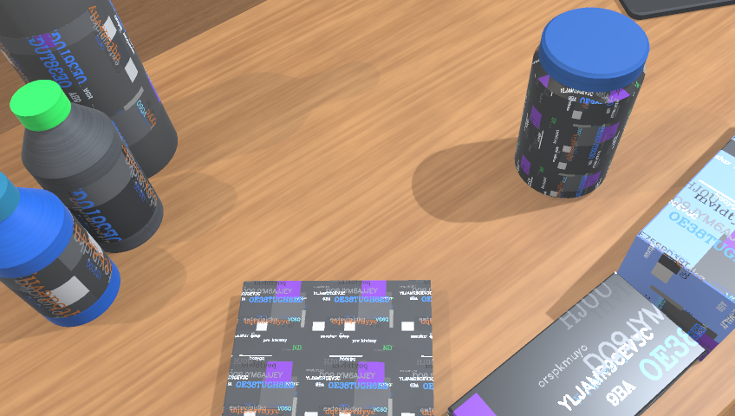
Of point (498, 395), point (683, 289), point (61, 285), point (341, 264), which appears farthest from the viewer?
point (341, 264)

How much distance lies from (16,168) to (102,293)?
0.170 meters

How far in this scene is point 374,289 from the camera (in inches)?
16.05

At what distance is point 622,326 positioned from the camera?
0.319 meters

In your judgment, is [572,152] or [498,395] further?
[572,152]

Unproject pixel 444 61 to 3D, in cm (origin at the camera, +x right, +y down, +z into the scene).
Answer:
(6.8, -12.9, 54.7)

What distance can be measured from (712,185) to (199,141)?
0.377 meters

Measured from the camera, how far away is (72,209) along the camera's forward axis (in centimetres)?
41.4

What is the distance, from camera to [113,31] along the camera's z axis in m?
0.410

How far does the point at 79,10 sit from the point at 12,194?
119mm

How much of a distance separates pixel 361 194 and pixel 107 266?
0.188 m

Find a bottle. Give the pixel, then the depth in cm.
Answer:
(87, 166), 38.7 cm

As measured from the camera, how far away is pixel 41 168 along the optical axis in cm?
38.4

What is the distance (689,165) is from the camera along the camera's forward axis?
1.524 feet

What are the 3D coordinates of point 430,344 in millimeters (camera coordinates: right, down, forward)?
(39, 84, 383)

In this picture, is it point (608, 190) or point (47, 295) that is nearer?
point (47, 295)

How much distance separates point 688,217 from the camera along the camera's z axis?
35.7cm

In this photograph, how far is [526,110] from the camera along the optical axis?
1.371ft

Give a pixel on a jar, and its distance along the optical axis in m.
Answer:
(579, 100), 0.370 m
